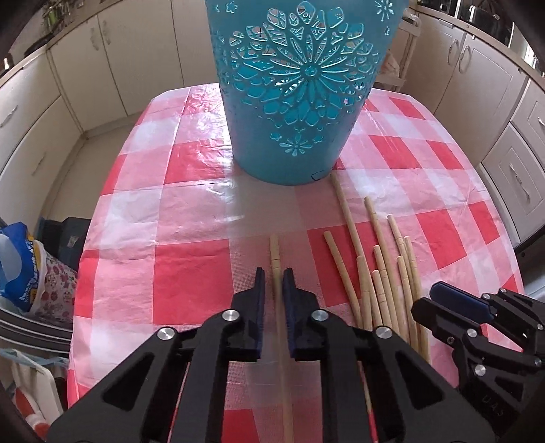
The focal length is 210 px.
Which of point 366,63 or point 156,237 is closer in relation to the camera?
point 366,63

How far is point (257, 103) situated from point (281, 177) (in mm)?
60

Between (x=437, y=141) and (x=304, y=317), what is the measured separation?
0.31 metres

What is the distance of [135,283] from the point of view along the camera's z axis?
113 millimetres

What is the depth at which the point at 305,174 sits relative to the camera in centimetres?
14.8

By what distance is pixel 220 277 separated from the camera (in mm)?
122

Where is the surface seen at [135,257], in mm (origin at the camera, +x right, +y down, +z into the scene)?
(-95, 25, 123)

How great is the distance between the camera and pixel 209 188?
15.5 centimetres

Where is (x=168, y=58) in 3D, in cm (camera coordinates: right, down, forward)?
(-47.0, -74.5, 65.4)

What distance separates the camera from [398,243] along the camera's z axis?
13.6cm

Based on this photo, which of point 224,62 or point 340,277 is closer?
point 224,62

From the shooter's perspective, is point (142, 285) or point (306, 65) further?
point (142, 285)

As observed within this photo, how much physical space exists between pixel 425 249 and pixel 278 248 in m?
0.12

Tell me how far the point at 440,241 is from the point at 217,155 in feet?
0.70

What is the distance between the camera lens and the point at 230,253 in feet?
0.43

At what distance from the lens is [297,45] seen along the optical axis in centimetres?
6.6

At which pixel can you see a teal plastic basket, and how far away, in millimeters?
(300,102), 96 millimeters

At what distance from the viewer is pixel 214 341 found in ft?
0.20

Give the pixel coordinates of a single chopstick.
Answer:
(274, 252)
